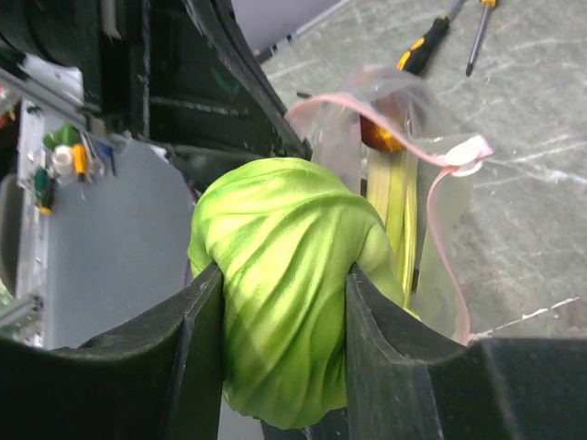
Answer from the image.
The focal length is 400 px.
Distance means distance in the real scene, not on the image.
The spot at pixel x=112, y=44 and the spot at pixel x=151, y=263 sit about 48 centimeters from each other.
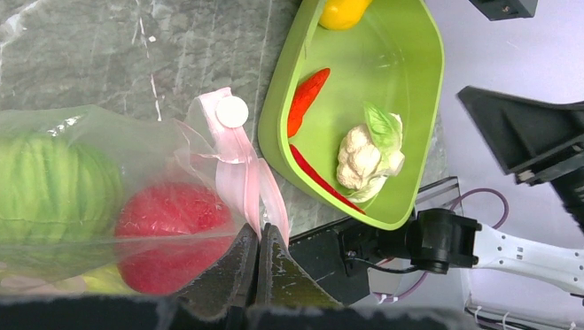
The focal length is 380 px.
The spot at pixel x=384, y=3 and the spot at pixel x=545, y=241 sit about 52 centimeters from each other.
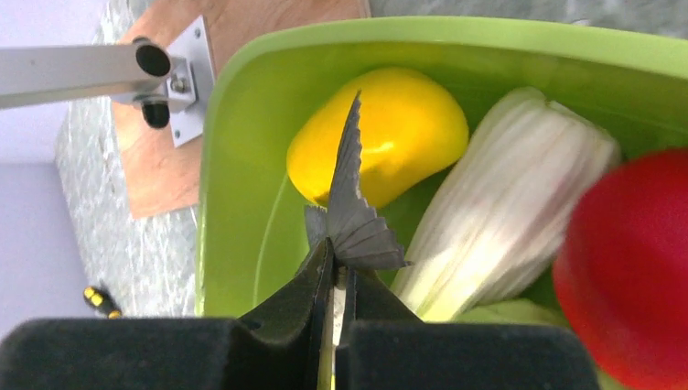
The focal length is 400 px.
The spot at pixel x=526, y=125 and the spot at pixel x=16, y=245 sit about 99 centimeters from each other.
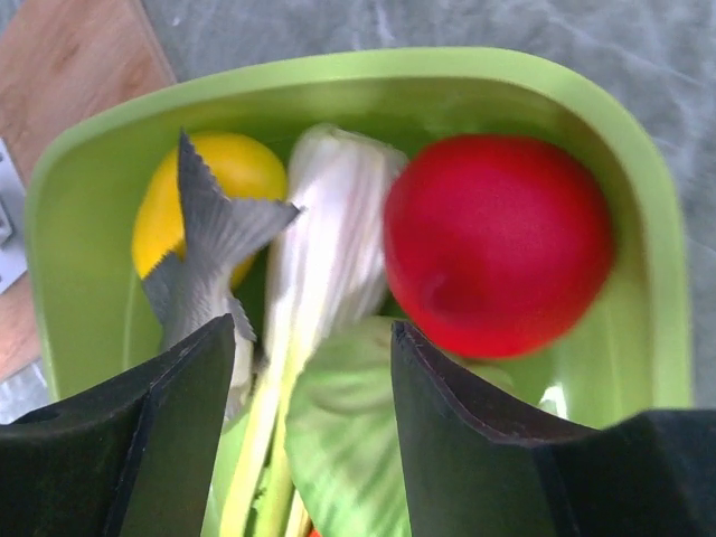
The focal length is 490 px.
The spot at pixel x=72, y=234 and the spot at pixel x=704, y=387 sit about 30 centimeters from each other.
